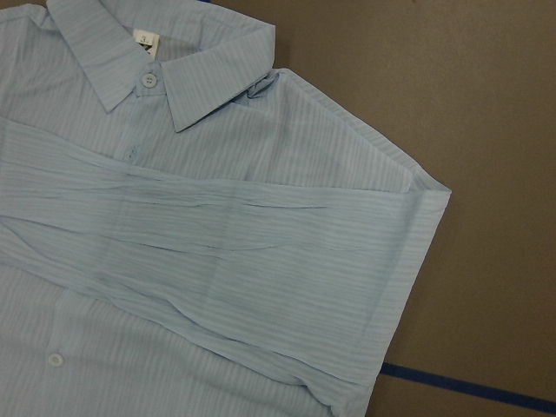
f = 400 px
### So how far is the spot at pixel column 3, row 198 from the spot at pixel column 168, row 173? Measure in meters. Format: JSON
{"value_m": 0.148}

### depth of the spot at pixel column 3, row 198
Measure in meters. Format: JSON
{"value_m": 0.352}

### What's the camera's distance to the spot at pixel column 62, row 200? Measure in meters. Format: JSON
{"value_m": 0.352}

